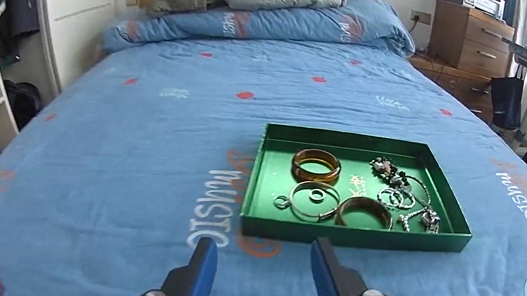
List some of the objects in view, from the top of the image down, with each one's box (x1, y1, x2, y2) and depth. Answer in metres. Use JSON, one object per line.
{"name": "wooden drawer cabinet", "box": [428, 0, 514, 77], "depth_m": 1.259}
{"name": "green tray", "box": [241, 124, 472, 252], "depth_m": 0.415}
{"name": "brown bangle", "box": [291, 149, 341, 184], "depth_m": 0.444}
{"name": "silver bangle", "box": [273, 181, 341, 221], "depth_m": 0.387}
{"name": "silver ring", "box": [309, 188, 326, 203], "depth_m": 0.386}
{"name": "silver ring", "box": [273, 195, 290, 210], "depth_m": 0.368}
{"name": "brown bangle", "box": [335, 196, 393, 230], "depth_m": 0.364}

